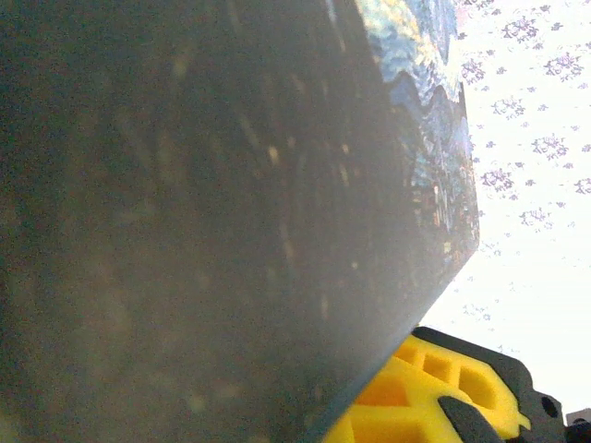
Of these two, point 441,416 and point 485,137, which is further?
point 485,137

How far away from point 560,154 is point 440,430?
64.1cm

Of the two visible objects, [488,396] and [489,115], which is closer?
[488,396]

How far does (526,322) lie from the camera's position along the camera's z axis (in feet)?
1.969

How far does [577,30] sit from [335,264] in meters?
0.678

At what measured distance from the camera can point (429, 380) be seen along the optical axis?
0.067m

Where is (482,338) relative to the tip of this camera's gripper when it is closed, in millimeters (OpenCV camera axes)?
(322, 171, 545)

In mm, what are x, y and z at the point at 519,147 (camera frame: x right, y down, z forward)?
(353, -120, 577)

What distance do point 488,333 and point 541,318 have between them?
3.39 inches

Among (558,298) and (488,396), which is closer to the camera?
(488,396)

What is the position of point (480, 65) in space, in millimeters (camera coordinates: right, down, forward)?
(297, -258, 590)

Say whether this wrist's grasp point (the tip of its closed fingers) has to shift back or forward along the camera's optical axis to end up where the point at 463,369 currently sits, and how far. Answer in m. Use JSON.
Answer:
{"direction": "forward", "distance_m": 0.018}

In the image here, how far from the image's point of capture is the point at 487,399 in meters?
0.101

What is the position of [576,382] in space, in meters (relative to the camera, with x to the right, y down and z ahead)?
(0.444, 0.257, 0.575)

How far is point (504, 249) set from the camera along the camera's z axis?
0.604 meters

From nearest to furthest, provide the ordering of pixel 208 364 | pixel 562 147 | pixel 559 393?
1. pixel 208 364
2. pixel 562 147
3. pixel 559 393

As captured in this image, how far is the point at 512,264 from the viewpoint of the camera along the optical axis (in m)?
0.600

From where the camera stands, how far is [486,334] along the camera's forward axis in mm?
633

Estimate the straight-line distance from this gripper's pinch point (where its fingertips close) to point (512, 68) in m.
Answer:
0.645

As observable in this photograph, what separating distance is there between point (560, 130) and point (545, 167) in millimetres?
58

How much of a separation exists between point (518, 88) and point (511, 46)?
6.6 centimetres

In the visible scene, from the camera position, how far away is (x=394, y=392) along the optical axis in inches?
2.57

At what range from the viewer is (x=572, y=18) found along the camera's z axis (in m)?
0.526

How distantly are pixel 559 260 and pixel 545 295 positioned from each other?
0.202 feet

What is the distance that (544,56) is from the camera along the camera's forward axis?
21.53 inches

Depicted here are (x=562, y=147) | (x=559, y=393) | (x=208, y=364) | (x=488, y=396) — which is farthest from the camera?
(x=559, y=393)

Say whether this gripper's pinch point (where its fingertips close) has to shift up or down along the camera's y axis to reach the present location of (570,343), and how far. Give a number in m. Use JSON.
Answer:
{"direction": "down", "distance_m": 0.160}
